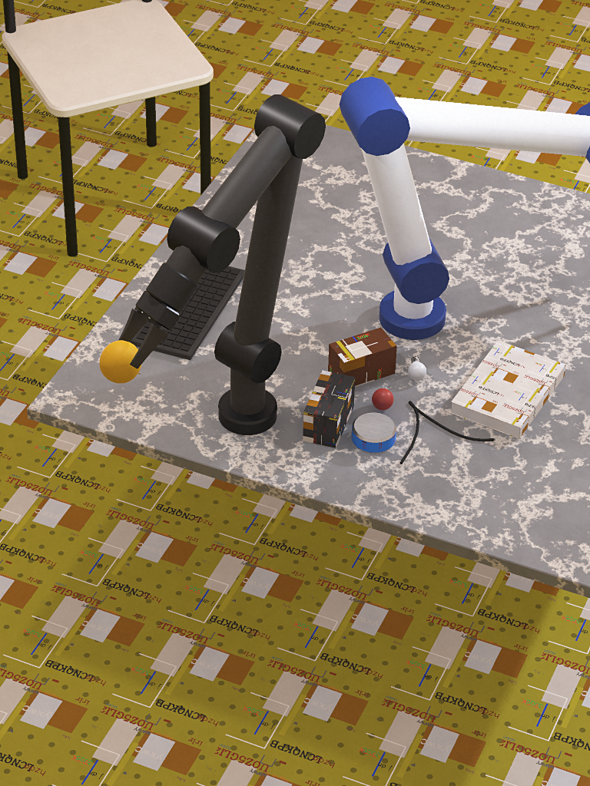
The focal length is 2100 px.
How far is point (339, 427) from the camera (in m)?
3.996
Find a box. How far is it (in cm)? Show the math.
Position in the image: (363, 356)
Opposite edges: (328, 369), (396, 347)
Span in pixels = sqrt((396 - 328)^2 + (369 - 347)^2) = 71 px
Physical span ≈ 14.2 cm
Depth = focal length * physical span / span in pixels = 2100 * 14.2 / 71 = 420.0 cm
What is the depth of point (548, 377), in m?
4.132
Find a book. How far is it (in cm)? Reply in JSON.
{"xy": [508, 389], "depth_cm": 410.2}
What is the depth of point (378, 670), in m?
4.414
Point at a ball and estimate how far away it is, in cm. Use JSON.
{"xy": [382, 399], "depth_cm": 406.5}
